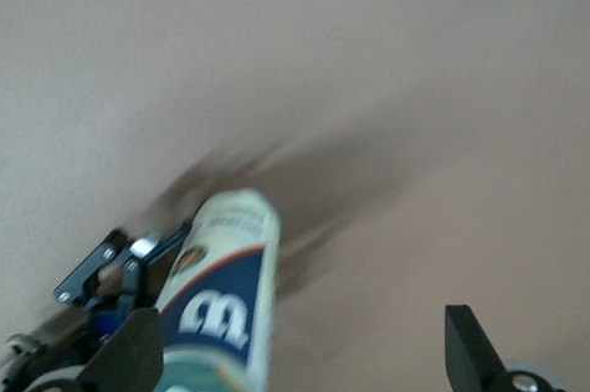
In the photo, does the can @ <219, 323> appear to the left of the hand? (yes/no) yes
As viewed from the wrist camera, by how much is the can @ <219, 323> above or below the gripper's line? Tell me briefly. About 0.045 meters down.
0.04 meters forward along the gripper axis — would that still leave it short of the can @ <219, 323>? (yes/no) yes
